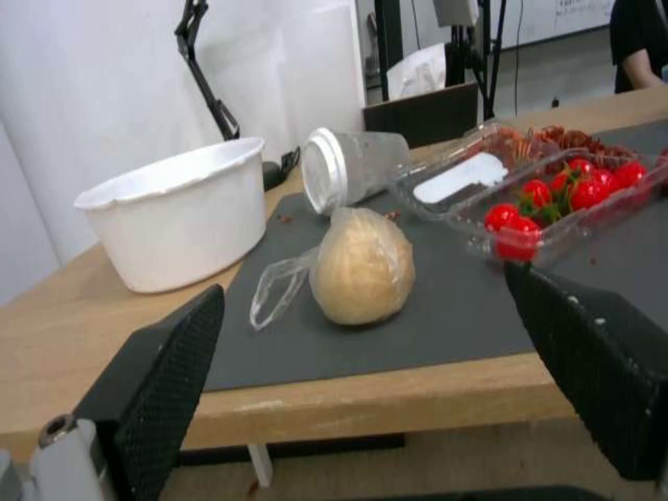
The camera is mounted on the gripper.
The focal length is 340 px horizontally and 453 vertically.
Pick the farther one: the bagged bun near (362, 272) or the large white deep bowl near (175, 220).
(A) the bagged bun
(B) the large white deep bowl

B

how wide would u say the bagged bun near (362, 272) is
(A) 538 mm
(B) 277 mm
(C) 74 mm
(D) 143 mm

C

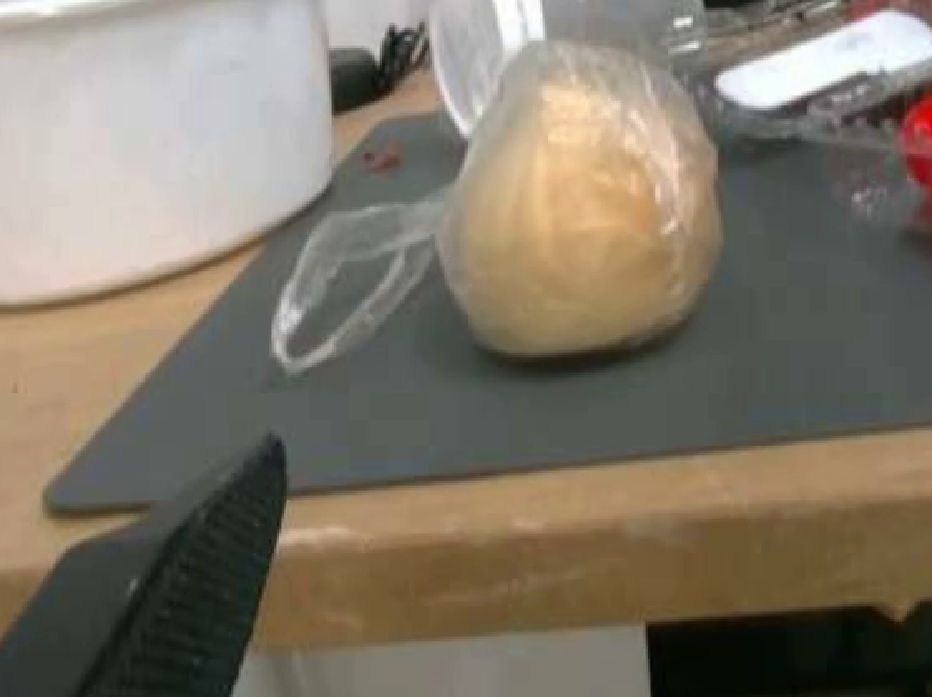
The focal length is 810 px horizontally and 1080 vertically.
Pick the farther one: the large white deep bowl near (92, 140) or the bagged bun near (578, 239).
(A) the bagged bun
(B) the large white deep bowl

B

